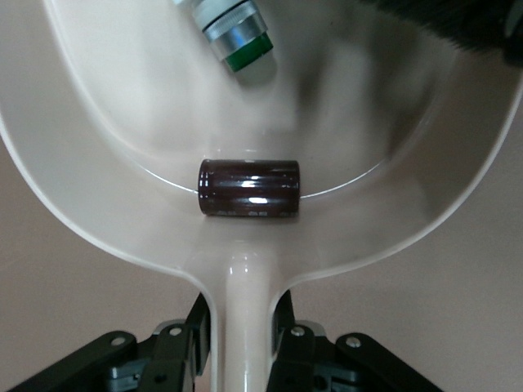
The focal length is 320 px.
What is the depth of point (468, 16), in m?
0.099
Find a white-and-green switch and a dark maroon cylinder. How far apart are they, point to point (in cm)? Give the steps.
White-and-green switch: at (237, 37), depth ≈ 15.1 cm
Dark maroon cylinder: at (249, 189), depth ≈ 16.9 cm
Difference across the image ≈ 7.3 cm
Depth difference = 16.9 - 15.1 = 1.8 cm
Distance = √(difference across the image² + depth difference²) = √(7.3² + 1.8²) = 7.5 cm
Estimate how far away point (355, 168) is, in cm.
18.1
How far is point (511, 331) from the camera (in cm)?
22.0
